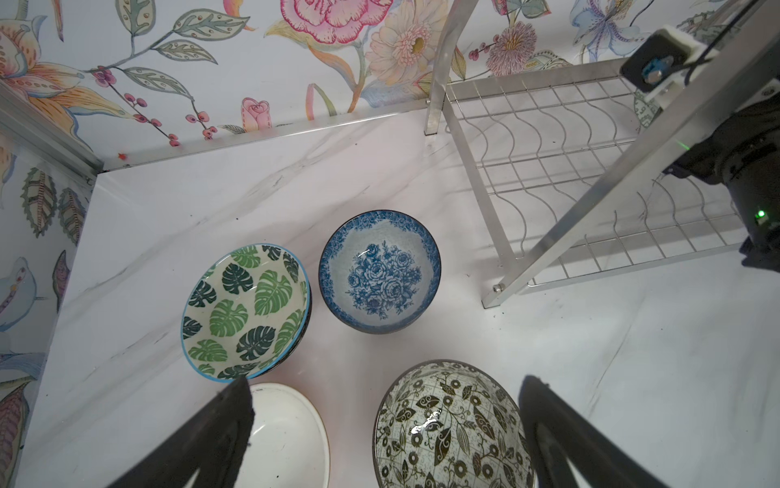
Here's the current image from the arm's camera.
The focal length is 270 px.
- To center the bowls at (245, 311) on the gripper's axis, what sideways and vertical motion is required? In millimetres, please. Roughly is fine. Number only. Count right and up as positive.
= (-150, -110)
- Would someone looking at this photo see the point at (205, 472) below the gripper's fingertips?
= yes
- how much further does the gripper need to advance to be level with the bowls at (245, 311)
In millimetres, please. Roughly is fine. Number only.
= 166
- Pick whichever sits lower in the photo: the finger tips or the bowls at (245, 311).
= the finger tips
